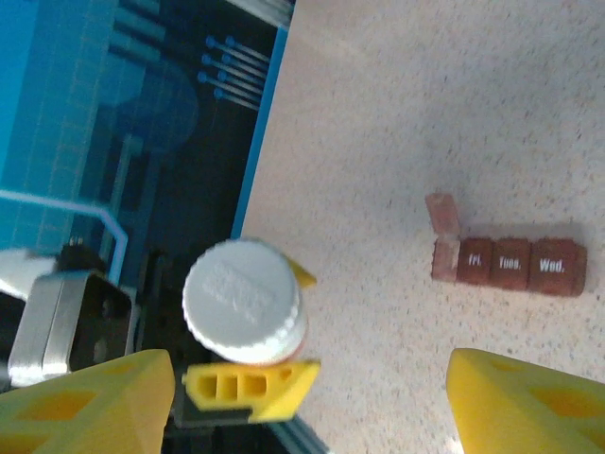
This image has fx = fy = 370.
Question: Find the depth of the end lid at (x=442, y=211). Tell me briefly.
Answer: Close to 32 cm.

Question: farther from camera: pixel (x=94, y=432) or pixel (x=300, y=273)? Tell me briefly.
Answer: Farther: pixel (x=300, y=273)

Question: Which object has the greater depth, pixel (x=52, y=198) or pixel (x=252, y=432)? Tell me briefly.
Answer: That would be pixel (x=52, y=198).

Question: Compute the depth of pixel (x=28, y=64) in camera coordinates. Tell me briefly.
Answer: Around 60 cm.

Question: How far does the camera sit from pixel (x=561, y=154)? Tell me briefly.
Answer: That's 28 cm.

